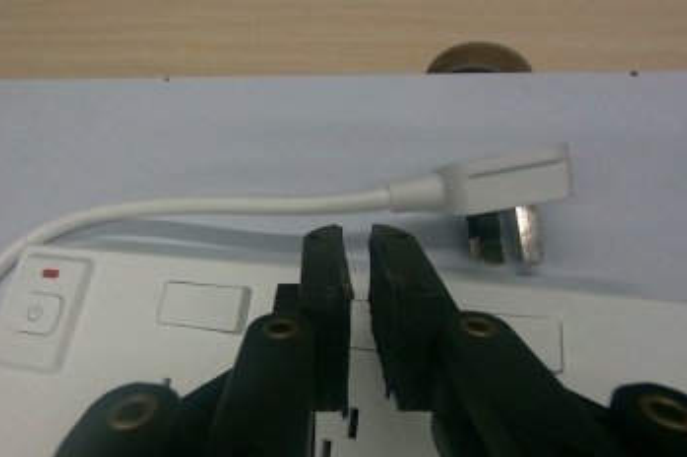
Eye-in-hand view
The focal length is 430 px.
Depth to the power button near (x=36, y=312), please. 14 centimeters or so.
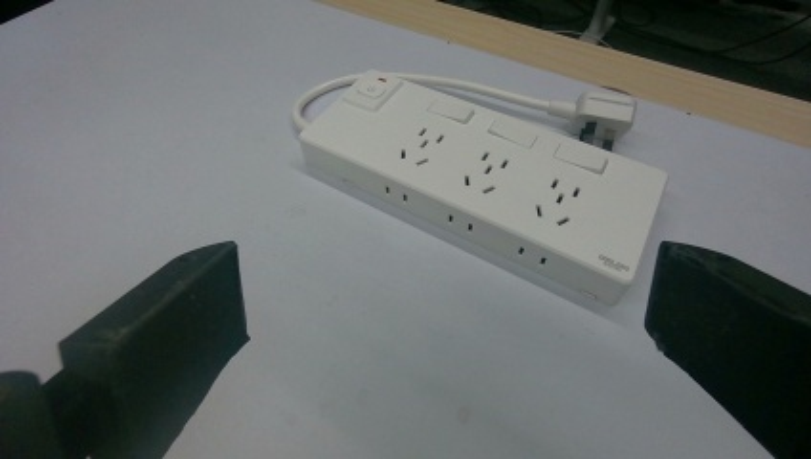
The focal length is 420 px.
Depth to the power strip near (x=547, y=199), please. 23 centimeters or so.
